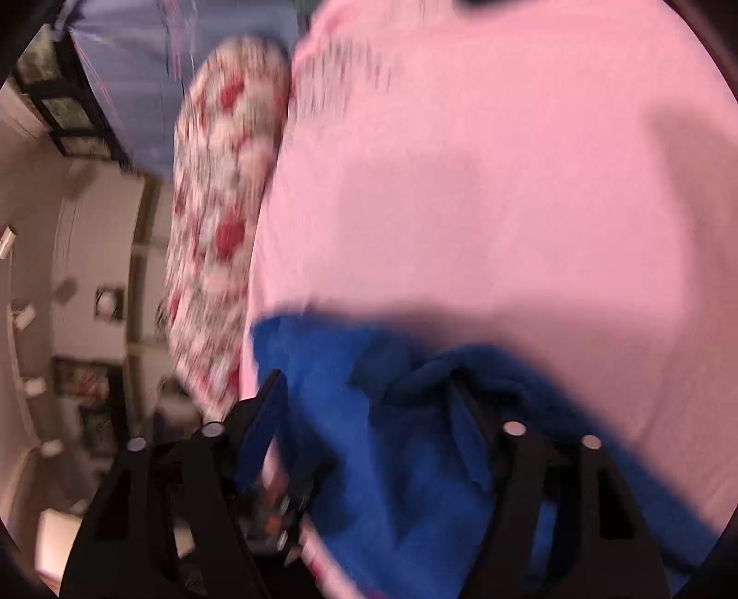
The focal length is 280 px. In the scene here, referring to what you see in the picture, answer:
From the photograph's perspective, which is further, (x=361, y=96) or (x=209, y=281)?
(x=209, y=281)

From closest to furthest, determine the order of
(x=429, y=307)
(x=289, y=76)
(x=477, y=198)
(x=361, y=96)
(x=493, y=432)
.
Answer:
(x=493, y=432)
(x=477, y=198)
(x=429, y=307)
(x=361, y=96)
(x=289, y=76)

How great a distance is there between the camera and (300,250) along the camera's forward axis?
30.2cm

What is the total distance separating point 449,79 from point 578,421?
0.200 m

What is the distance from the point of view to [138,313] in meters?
1.674

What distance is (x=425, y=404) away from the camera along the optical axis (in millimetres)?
117

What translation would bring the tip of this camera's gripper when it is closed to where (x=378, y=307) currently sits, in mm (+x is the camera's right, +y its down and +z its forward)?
(7, -32, 56)

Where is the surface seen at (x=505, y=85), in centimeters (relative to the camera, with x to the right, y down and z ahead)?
(7.5, -11.6, 10.6)

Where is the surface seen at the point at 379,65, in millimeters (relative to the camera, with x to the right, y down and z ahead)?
(14, -224, 201)

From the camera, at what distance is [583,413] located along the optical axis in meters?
0.078

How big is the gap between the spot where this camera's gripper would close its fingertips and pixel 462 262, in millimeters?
73

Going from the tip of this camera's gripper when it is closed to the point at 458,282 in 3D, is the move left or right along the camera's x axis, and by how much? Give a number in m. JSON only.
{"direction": "right", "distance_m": 0.045}

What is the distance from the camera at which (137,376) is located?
1669mm

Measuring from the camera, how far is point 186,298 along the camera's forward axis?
19.08 inches

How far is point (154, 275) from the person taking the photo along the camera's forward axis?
5.695ft

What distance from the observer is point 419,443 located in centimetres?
10.6

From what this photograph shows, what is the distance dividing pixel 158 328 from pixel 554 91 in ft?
7.993

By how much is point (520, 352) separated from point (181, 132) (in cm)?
85.8

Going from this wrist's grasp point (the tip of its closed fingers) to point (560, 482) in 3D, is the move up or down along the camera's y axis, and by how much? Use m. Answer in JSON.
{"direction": "down", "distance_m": 0.017}

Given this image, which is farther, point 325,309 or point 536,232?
point 325,309

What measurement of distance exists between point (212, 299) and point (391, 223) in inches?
15.49

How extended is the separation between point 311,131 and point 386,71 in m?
0.151

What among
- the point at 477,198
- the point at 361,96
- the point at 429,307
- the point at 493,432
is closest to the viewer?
the point at 493,432

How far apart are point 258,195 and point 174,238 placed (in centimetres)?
38.2

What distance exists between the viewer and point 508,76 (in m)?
0.103

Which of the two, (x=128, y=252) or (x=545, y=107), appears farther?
(x=128, y=252)

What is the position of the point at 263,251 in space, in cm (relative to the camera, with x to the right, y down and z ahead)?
(-16.2, -7.8, 42.6)
